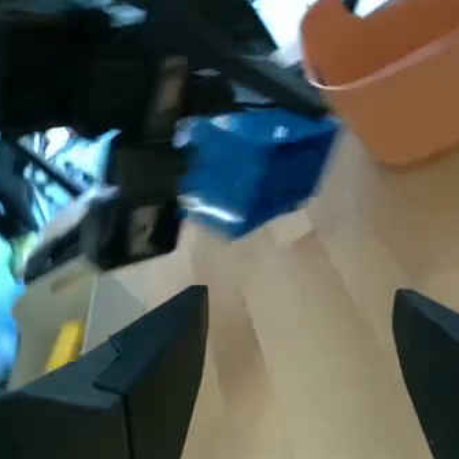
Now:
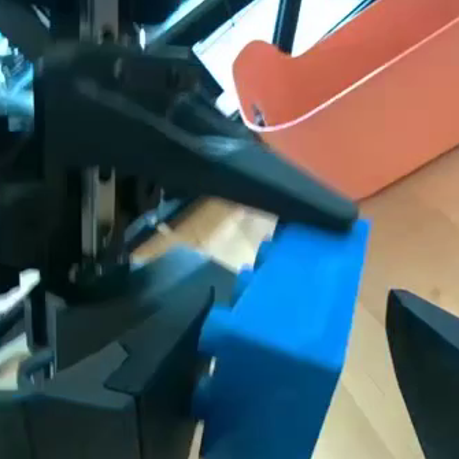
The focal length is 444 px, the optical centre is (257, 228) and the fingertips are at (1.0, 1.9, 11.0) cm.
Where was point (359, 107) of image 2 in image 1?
[420, 75]
